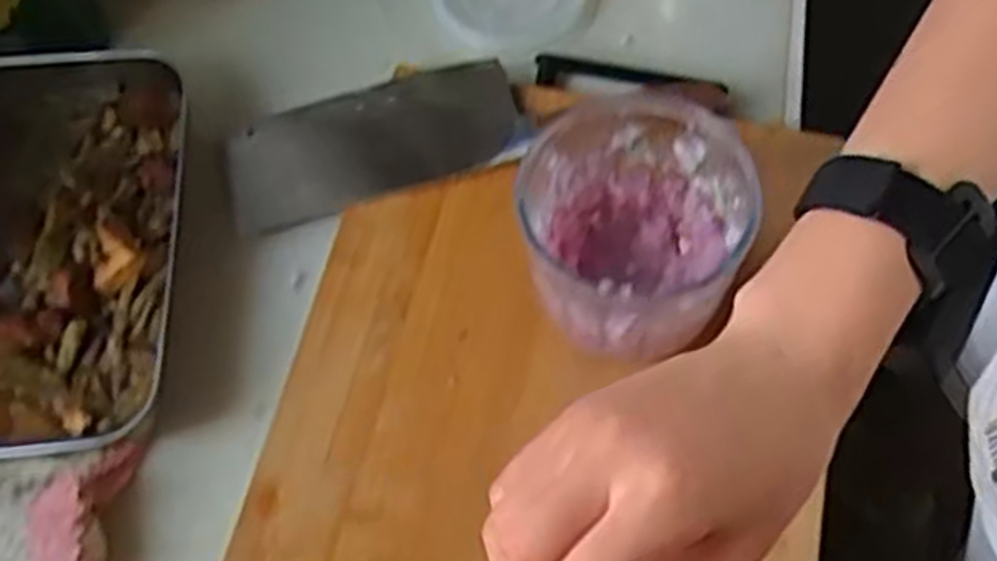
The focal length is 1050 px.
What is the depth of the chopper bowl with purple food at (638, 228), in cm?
56.7
